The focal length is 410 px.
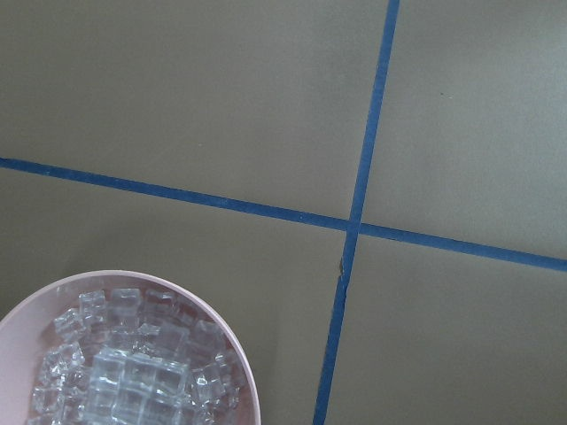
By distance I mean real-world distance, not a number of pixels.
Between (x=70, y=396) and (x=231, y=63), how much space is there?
31.5 centimetres

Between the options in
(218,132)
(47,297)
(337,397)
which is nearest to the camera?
(47,297)

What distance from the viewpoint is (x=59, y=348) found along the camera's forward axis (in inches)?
12.62

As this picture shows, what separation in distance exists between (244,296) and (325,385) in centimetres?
10.4

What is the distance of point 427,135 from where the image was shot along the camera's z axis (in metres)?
0.371

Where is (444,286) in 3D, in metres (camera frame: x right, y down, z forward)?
(0.139, 0.066, 0.358)

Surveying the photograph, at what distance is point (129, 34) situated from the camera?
0.396m

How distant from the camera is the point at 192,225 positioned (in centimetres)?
37.4

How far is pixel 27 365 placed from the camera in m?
0.316

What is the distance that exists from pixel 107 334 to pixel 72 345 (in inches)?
1.17

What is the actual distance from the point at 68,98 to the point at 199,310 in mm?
244

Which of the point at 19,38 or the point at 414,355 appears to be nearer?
the point at 414,355

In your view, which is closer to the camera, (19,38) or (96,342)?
(96,342)

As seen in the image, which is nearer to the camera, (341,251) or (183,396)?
(183,396)

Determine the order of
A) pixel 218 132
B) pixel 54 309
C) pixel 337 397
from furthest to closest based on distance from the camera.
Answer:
pixel 218 132
pixel 337 397
pixel 54 309

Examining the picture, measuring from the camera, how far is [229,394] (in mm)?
309

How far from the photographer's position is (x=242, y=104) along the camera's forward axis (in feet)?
1.256

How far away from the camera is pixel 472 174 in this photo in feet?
1.200

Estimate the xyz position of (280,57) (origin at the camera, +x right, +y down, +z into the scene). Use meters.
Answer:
(-0.004, -0.144, 0.385)

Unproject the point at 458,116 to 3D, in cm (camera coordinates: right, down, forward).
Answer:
(15.8, -8.6, 37.1)

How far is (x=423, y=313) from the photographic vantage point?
356 millimetres

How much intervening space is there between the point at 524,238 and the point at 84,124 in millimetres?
415

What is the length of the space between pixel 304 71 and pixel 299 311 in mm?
220
